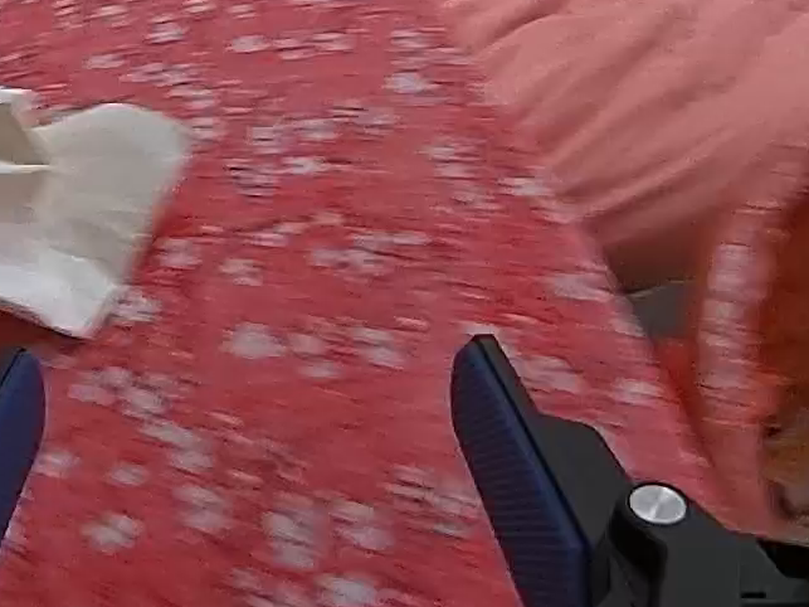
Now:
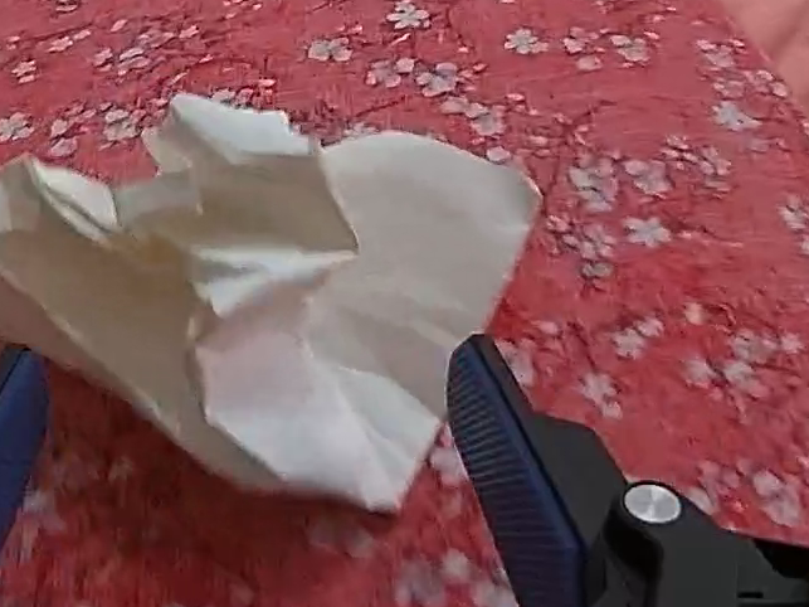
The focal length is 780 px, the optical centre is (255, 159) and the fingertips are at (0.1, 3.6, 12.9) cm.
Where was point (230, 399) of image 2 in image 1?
out of view
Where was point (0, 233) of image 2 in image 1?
out of view
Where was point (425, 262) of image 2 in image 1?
[118, 184]
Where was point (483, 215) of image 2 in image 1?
[155, 151]
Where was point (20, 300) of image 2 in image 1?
out of view
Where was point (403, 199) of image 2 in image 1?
[107, 144]
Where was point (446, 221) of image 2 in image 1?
[132, 156]
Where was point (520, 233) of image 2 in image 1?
[178, 161]
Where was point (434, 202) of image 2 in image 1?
[126, 145]
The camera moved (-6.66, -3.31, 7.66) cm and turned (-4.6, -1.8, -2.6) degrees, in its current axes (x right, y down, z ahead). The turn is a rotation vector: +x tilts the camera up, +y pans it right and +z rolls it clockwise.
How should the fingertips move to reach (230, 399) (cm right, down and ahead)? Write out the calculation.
Same point in image 1: out of view, so can't triangulate
Estimated depth ≈ 11.6 cm
Right of the camera = (x − centre x) × depth ÷ focal length = (230 − 255) × 11.6 ÷ 780 = -0.4 cm
Down from the camera = (y − centre y) × depth ÷ focal length = (399 − 159) × 11.6 ÷ 780 = 3.6 cm
From the fingertips = (right, down, depth) − fingertips = (-0.4, 3.6, 11.6) − (0.1, 3.6, 12.9) = (-0.5, 0.0, -1.3) cm
Between the fingers? yes
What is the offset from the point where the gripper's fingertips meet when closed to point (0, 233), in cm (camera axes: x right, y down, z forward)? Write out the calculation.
Same point in image 1: out of view, so can't triangulate
Estimated depth ≈ 13.8 cm
Right of the camera ≈ -4.7 cm
Down from the camera ≈ 1.4 cm
From the fingertips = (right, down, depth) − fingertips = (-4.7, 1.4, 13.8) − (0.1, 3.6, 12.9) = (-4.8, -2.2, 0.9) cm
Between the fingers? no
